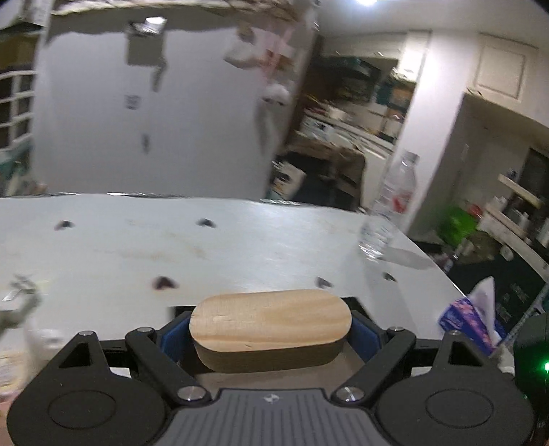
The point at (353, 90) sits 114.6 inches from the camera.
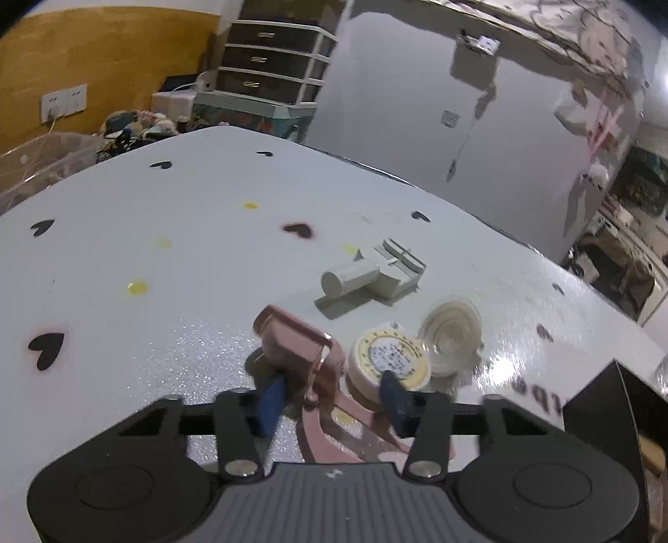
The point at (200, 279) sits 8.2 inches from the camera.
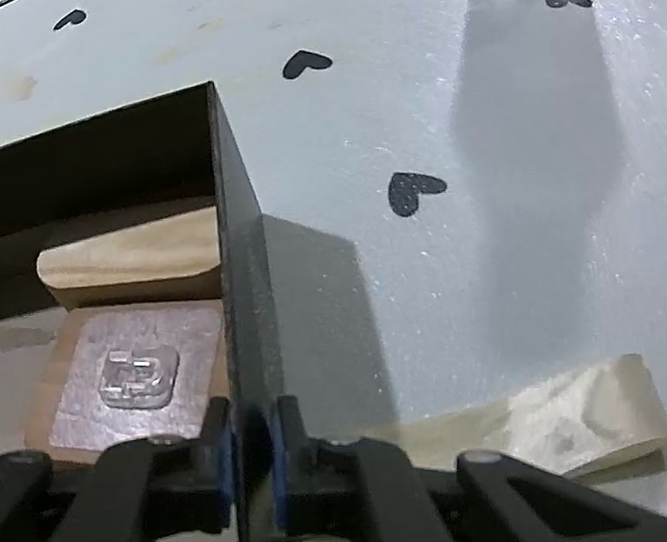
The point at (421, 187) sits 10.3 inches from the camera.
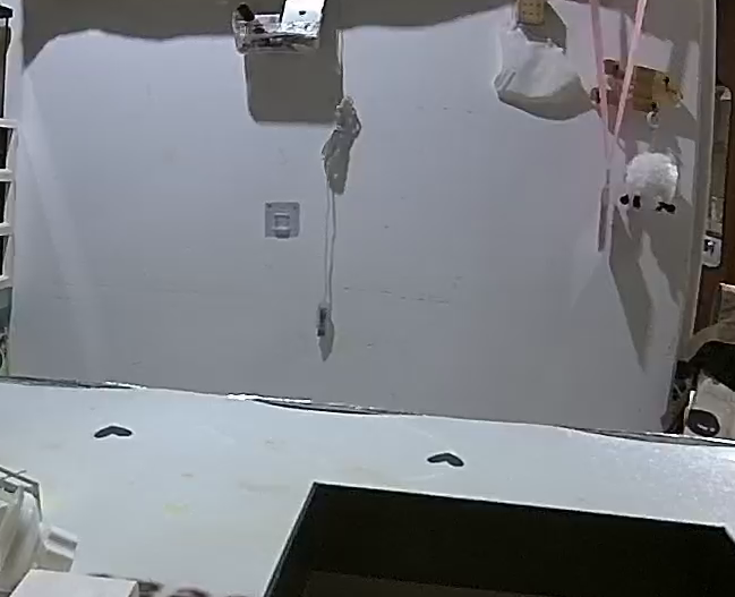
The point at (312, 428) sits 26.3 inches from the camera.
